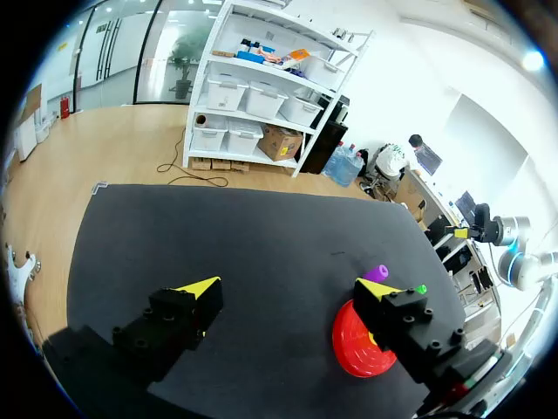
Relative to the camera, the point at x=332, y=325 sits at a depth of 0.27 metres.
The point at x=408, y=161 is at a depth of 2.03 metres.
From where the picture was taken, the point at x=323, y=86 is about 1.26 metres away.
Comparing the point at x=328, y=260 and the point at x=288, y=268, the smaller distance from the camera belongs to the point at x=288, y=268.
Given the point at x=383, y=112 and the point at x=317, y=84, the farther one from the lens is the point at x=383, y=112.
